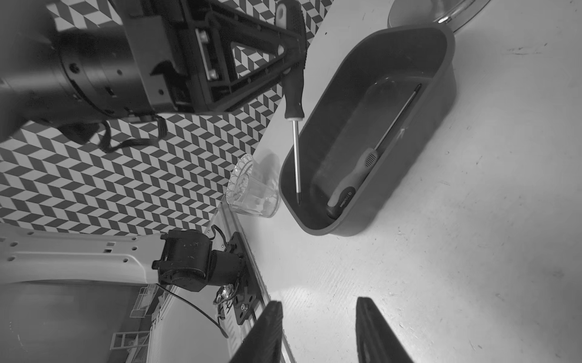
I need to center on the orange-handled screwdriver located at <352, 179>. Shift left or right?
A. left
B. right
B
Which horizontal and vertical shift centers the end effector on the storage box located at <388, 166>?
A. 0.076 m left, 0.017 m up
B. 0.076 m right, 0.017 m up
B
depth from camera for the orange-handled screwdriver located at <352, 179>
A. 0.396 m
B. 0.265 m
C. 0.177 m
B
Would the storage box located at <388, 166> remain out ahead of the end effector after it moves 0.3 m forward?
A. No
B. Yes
A
